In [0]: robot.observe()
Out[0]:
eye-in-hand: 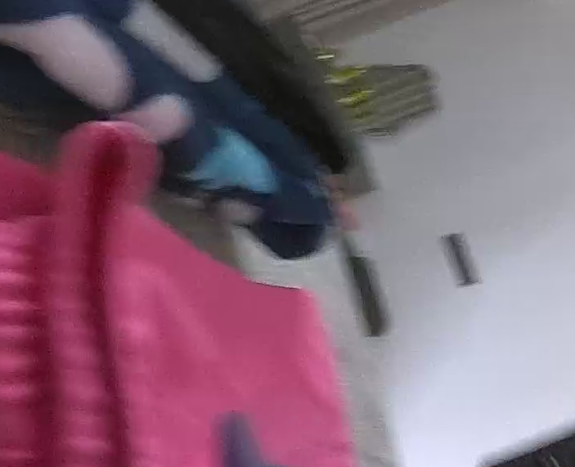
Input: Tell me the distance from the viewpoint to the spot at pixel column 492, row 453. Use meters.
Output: 1.96 m
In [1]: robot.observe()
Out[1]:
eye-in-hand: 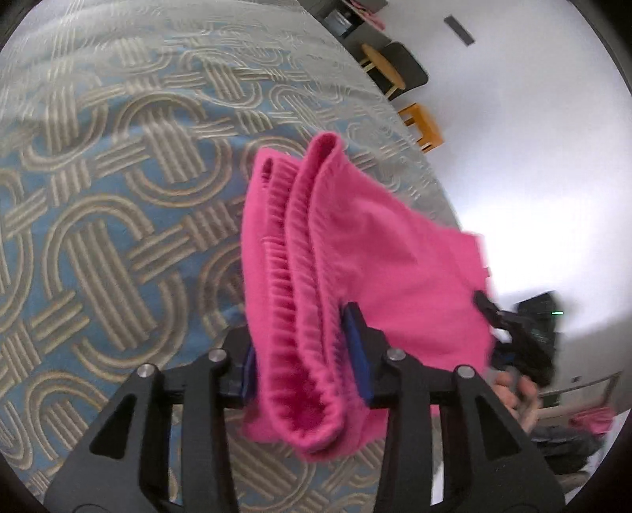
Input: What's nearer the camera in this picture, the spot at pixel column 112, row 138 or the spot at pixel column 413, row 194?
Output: The spot at pixel column 112, row 138
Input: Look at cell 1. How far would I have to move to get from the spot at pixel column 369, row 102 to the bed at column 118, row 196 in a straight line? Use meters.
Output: 0.39 m
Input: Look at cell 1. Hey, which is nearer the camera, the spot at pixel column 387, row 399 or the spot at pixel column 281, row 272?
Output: The spot at pixel column 387, row 399
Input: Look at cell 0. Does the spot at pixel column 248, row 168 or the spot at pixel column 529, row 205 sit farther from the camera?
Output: The spot at pixel column 529, row 205
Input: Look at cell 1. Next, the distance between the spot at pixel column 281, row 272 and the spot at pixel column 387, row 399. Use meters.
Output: 0.06 m
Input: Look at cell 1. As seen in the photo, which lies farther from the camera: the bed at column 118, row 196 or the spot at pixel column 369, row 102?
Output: The spot at pixel column 369, row 102
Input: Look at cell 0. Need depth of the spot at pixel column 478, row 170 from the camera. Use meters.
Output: 2.39 m
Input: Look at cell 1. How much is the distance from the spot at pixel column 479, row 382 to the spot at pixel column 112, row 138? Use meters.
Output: 0.21 m
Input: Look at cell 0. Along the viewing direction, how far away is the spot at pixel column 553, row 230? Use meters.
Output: 2.19 m
